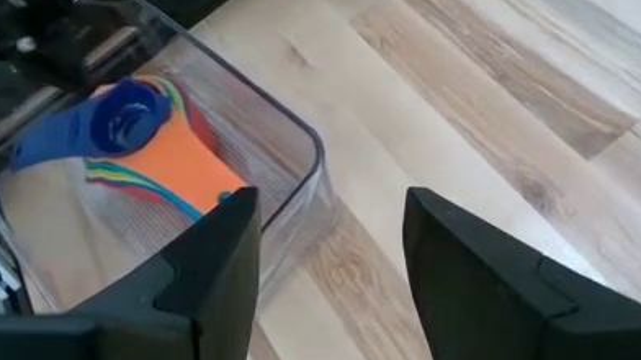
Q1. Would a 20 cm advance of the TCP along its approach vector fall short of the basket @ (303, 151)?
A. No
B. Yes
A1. B

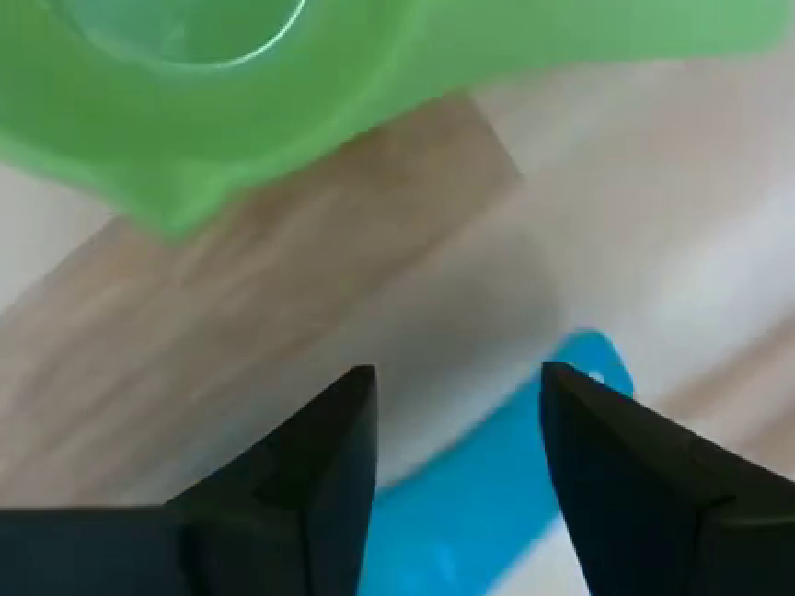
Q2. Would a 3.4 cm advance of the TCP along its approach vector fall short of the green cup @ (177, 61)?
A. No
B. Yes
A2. A

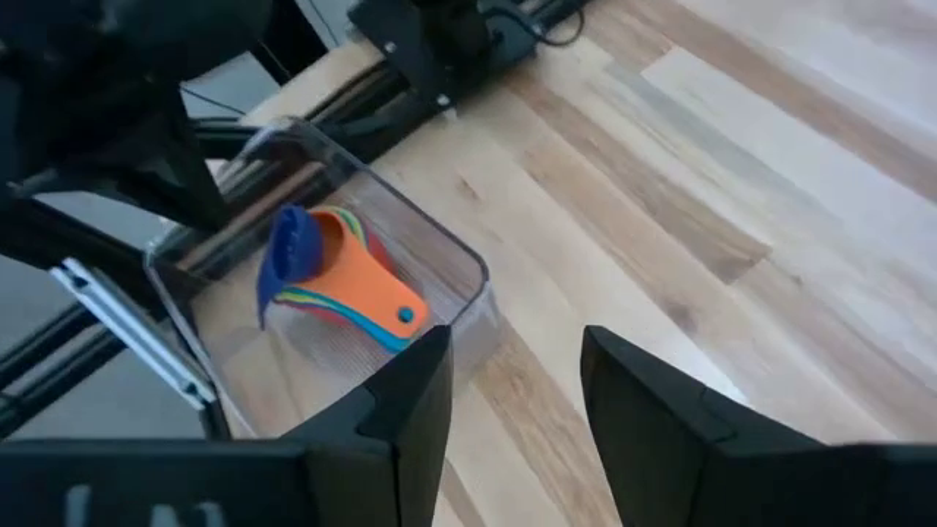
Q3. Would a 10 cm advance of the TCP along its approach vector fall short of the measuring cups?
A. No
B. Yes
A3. B

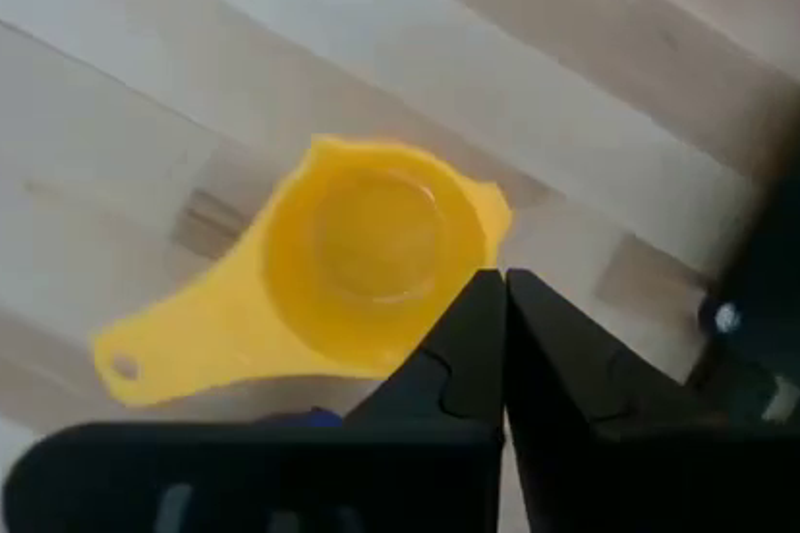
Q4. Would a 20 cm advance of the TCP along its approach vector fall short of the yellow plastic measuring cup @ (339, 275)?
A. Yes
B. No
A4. B

